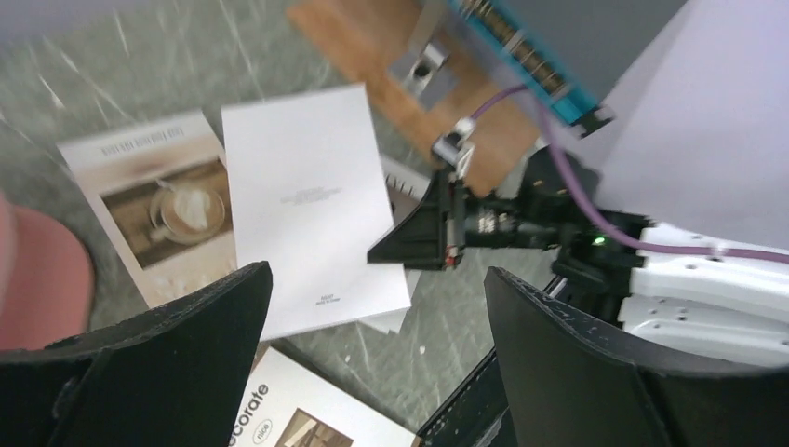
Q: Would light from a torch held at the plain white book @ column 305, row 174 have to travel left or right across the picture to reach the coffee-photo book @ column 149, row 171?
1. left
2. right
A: 1. left
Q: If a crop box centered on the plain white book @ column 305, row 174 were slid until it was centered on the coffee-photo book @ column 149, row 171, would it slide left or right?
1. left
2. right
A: 1. left
